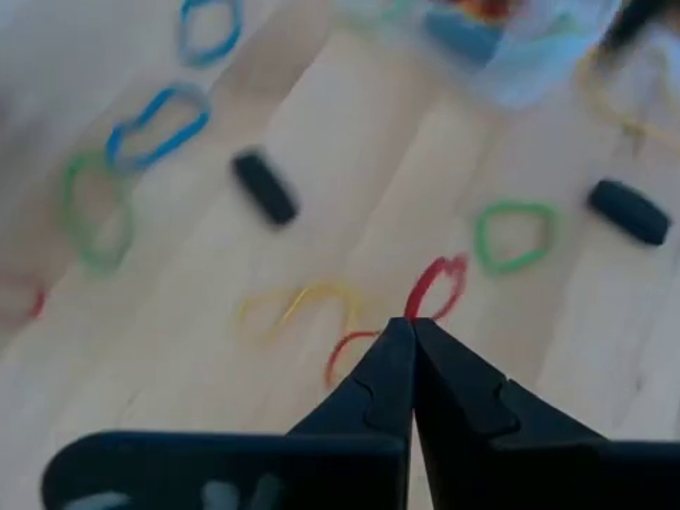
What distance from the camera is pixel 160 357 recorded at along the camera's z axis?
0.261 meters

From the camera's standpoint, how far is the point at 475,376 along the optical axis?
0.074 meters

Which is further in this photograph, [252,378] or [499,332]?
[499,332]

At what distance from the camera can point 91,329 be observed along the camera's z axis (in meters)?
0.262

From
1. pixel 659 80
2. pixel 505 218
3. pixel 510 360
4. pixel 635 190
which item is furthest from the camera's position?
pixel 659 80

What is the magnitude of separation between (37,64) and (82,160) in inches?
3.18

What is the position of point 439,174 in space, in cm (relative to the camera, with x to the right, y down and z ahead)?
(7.1, -5.6, 32.1)

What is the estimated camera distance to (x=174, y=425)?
0.251 m

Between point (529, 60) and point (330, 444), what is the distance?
0.401 metres

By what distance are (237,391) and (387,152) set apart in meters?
0.186

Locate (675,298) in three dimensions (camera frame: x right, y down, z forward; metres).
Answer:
(0.236, 0.030, 0.312)

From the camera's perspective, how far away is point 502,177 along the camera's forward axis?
326 mm

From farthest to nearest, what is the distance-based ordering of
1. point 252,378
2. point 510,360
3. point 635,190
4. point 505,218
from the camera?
point 635,190
point 505,218
point 510,360
point 252,378

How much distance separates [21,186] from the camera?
0.930ft

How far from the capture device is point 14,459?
237 mm

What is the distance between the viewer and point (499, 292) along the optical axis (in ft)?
0.977

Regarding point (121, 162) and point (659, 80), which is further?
point (659, 80)

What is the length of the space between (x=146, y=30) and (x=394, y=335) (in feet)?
1.085

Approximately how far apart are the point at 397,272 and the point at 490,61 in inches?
7.49

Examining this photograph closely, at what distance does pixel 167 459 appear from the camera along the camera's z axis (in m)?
0.035

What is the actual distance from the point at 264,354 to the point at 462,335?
0.123 meters

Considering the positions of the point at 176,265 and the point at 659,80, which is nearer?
the point at 176,265

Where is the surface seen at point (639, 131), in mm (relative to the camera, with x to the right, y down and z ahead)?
(239, -99, 356)
